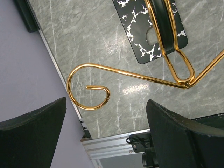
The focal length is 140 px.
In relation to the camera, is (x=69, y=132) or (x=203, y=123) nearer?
(x=203, y=123)

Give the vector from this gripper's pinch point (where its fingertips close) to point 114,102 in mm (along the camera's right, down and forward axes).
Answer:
(17, 41, 323)

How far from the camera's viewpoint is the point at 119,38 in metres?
0.41

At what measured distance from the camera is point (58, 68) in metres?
0.50

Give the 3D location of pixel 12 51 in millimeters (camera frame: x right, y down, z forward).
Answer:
(-283, -95, 389)

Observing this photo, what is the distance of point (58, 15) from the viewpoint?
0.44 m

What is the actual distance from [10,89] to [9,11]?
254 mm

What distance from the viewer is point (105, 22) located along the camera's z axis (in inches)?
16.08

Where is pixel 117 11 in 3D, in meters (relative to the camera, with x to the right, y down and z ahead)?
(0.017, -0.203, 0.374)

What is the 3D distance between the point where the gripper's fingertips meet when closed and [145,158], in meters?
0.28

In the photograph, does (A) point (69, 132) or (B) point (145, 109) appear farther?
(A) point (69, 132)

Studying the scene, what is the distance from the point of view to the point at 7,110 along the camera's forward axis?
32.9 centimetres

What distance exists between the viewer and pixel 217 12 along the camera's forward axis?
0.34 m

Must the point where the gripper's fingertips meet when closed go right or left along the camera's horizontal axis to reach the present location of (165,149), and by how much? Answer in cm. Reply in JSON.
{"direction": "right", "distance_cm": 4.4}

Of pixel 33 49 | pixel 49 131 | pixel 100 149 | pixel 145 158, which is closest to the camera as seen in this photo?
pixel 49 131

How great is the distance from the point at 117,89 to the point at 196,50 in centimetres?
25.2

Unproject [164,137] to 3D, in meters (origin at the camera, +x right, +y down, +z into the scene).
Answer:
(0.038, 0.037, 0.097)

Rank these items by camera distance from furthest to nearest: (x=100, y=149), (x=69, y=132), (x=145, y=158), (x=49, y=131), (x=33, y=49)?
(x=100, y=149), (x=69, y=132), (x=33, y=49), (x=145, y=158), (x=49, y=131)

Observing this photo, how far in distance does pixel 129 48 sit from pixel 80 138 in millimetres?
400

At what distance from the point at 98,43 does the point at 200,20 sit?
0.936 feet

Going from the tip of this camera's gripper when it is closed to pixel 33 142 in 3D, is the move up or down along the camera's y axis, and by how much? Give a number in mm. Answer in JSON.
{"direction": "down", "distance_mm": 19}

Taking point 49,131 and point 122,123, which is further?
point 122,123

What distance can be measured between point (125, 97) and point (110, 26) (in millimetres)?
228

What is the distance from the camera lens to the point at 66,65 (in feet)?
1.58

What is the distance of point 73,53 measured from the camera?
0.46 meters

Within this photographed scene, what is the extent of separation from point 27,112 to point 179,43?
1.478ft

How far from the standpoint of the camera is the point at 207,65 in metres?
0.37
